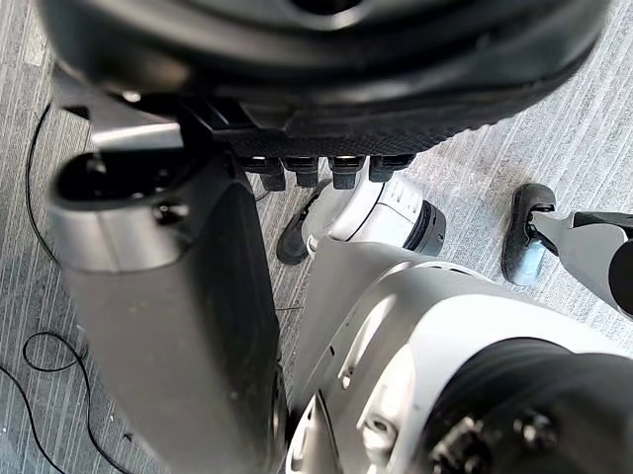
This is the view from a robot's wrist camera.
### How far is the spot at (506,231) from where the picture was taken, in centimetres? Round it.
61 cm.

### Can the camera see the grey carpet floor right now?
yes

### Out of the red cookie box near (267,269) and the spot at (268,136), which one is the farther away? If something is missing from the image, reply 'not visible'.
not visible

